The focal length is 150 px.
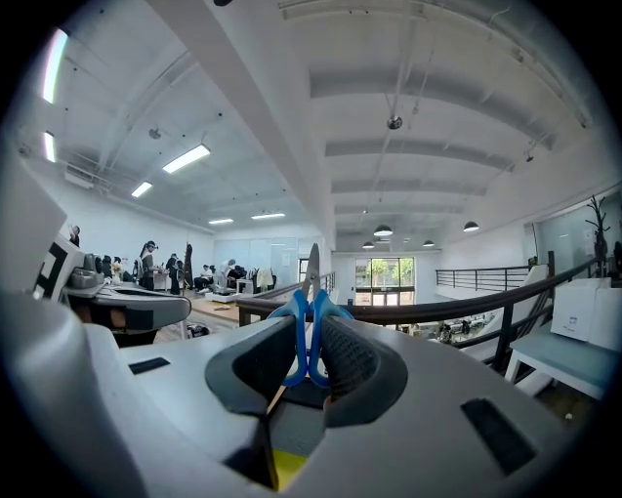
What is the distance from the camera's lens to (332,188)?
4333 millimetres

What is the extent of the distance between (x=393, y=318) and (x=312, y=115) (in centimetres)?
304.5

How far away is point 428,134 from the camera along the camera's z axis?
204.7 cm

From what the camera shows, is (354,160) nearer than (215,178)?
Yes

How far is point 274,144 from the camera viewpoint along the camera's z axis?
3.396ft

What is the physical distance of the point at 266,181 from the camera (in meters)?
4.114

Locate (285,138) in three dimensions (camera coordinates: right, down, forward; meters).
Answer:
(-0.200, -0.876, 0.995)

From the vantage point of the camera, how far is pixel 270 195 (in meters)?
4.986

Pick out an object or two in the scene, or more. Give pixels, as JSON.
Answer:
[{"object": "blue handles", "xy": [315, 328]}]

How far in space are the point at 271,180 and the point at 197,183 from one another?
2.475 meters

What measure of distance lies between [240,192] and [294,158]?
4.313 metres

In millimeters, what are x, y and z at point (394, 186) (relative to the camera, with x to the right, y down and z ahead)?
(2496, -1864, 3845)

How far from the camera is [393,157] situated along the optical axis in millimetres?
2865

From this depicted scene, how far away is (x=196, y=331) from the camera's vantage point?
70.97 inches

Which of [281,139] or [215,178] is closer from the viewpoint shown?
[281,139]

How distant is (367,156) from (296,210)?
322.1 centimetres

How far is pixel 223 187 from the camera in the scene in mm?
4301

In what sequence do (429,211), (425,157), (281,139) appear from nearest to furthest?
(281,139) < (425,157) < (429,211)
